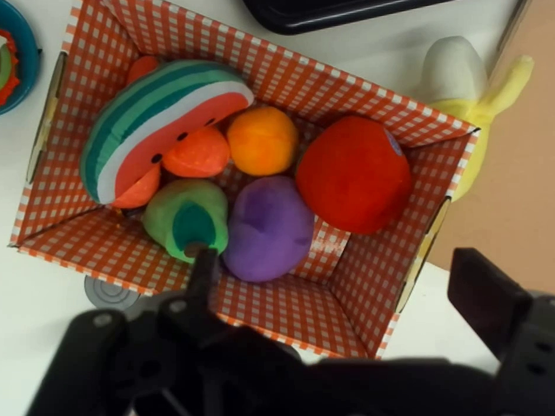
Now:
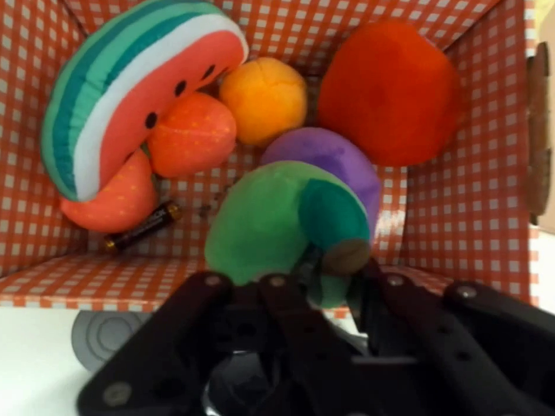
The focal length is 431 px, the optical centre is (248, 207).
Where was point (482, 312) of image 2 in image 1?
on the gripper
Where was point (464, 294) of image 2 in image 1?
on the gripper
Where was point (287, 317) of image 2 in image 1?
on the gripper
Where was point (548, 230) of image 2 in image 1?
hidden
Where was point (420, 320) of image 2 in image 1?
on the gripper
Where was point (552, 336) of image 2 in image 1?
on the gripper
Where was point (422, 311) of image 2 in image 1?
on the gripper
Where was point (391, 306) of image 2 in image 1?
on the gripper
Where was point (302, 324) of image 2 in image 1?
on the gripper
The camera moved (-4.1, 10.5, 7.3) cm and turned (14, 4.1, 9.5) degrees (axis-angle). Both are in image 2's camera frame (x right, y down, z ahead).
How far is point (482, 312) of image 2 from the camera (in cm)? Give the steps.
Same point in image 1: it moves with the camera, so can't triangulate
Depth ≈ 11.1 cm
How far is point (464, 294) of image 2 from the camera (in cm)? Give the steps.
Same point in image 1: it moves with the camera, so can't triangulate
Depth ≈ 11.7 cm
